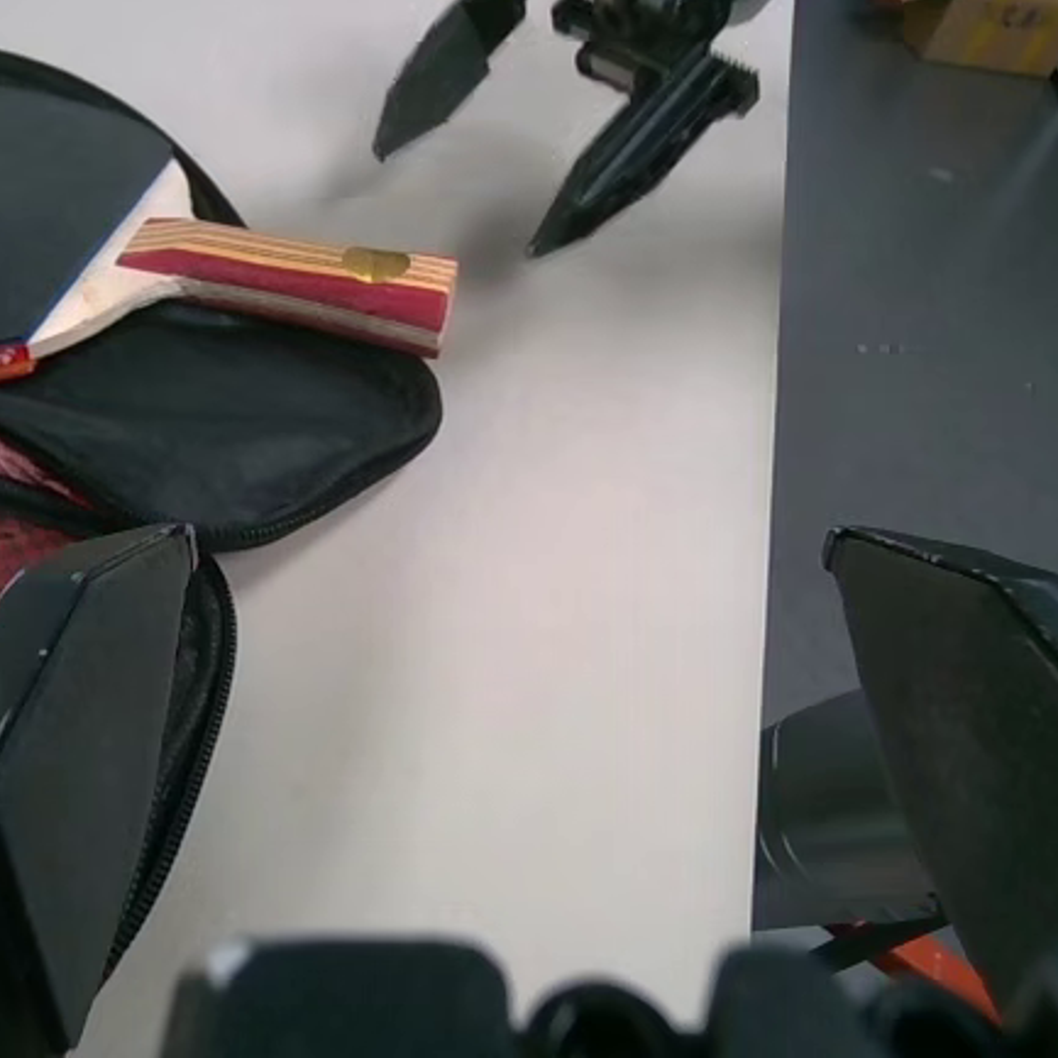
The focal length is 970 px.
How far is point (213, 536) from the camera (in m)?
0.227
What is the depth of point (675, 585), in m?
0.262
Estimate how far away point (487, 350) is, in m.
0.311
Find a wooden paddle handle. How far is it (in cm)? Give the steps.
Pixel: (389, 299)
Edges: (275, 318), (294, 240)
Size in the image = sqrt((294 - 275)^2 + (318 - 240)^2) = 80 px
Physical size ≈ 2.4 cm
Depth = focal length * physical size / size in the image = 970 * 2.4 / 80 = 29.1 cm
